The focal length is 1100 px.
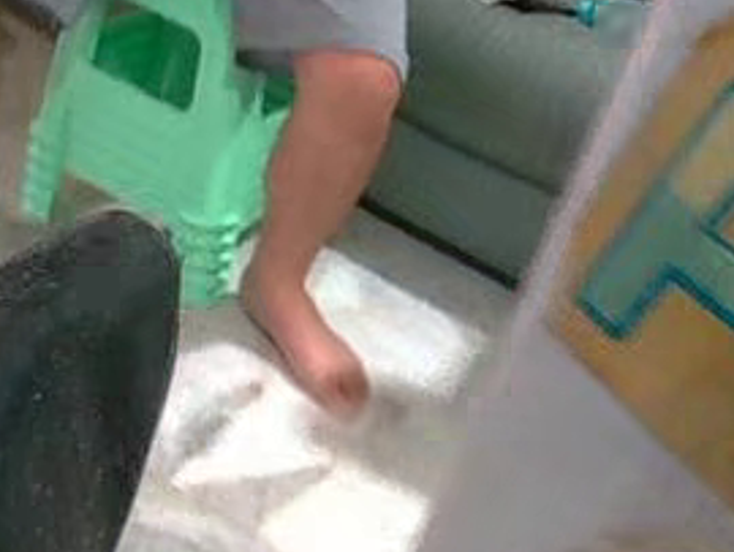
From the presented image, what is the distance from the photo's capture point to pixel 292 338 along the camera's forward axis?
1.323 m

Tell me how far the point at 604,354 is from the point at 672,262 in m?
0.016

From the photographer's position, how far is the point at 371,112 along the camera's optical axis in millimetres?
1110

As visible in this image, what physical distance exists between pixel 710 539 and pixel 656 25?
0.063m

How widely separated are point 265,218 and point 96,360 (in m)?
1.191

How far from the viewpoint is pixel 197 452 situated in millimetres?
1205

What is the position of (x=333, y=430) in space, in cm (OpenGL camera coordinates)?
(-3.6, -17.6, -127.6)

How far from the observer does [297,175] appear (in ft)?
3.882

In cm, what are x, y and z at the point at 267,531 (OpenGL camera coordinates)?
(-9.8, -25.8, -114.1)

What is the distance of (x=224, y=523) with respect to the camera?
1.139m

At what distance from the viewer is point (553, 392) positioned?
0.145 metres

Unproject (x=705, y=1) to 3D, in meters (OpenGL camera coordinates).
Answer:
(0.038, 0.031, -0.121)

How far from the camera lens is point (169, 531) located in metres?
1.117

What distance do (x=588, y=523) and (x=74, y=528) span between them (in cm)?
8.3

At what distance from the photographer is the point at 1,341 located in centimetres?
7.4

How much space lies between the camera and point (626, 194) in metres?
0.132

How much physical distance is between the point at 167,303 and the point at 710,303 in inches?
2.52

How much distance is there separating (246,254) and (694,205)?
4.287 feet
